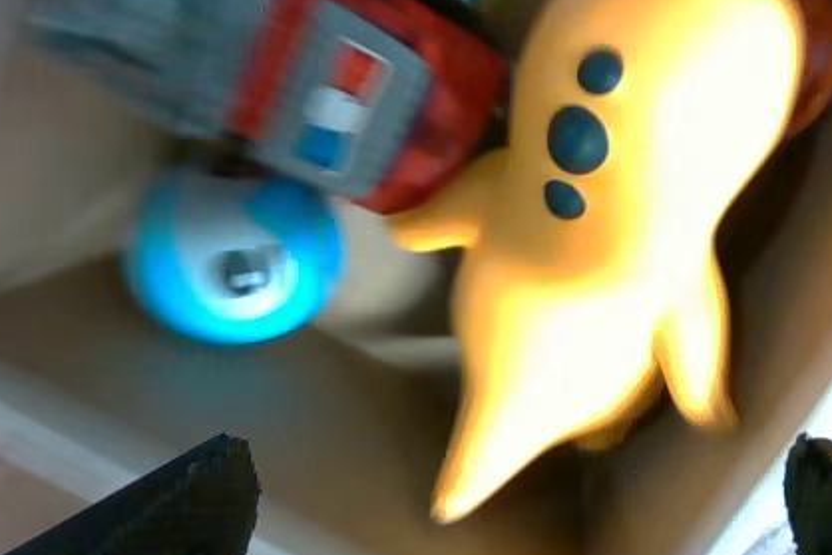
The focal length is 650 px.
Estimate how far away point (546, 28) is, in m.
0.142
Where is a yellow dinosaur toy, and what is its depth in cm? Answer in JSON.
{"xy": [578, 213], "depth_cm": 14.1}
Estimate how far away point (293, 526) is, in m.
0.152
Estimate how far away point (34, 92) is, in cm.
15.4
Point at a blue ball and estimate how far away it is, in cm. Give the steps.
Pixel: (233, 255)
Edges: (225, 344), (242, 179)
Size in pixels = √((242 − 225)² + (344 − 179)²) = 166 px
Real size ≈ 4.7 cm
Distance = focal length × real size ÷ size in pixels = 650 × 4.7 ÷ 166 = 18.4 cm
